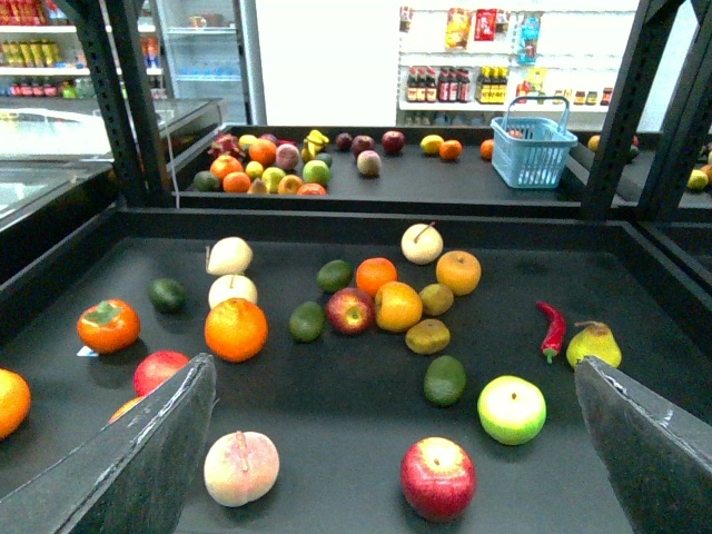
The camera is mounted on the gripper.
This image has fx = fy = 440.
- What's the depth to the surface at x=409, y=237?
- Around 0.975 meters.
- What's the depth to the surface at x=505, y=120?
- Around 1.494 meters.
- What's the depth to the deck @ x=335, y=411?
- Around 0.624 meters.
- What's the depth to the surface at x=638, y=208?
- Around 1.058 meters.
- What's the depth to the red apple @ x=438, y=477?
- Around 0.472 meters.
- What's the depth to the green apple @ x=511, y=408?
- Around 0.557 meters.
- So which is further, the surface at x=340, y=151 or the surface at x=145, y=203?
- The surface at x=340, y=151.
